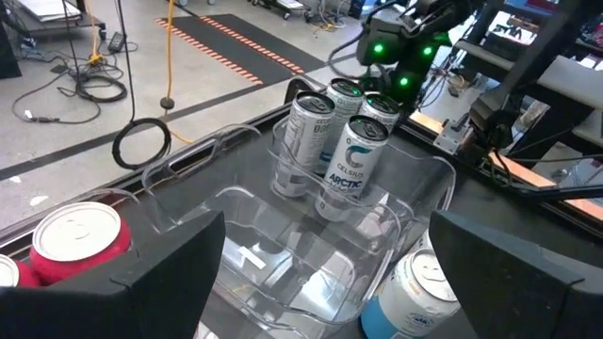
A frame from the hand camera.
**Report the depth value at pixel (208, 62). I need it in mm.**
2526 mm

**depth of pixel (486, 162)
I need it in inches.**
26.5 in

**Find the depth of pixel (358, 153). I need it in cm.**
37.4 cm

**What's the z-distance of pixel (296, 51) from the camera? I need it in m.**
3.144 m

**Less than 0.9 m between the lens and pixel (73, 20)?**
nope

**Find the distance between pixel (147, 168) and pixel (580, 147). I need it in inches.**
44.5 in

